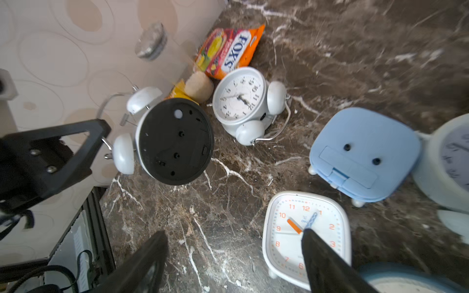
For this frame, decide whether the end effector is aligned with the square clock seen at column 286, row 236 to within 46mm. Write 1 for yes and 0 for no.
Answer: 0
Would moving the gripper 90mm in its pointing direction leave it still before the square clock? Write 1 for yes and 0 for no.
Answer: 0
